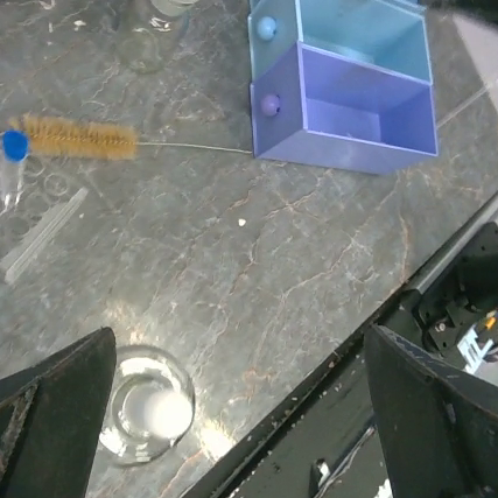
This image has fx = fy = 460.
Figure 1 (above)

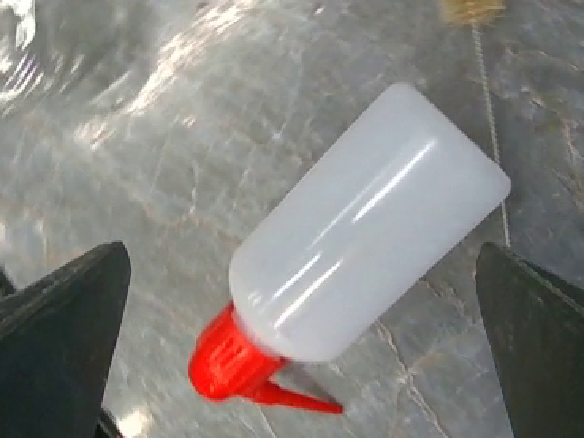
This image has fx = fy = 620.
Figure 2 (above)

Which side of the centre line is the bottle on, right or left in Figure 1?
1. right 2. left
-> 2
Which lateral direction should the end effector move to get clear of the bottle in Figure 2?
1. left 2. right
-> 1
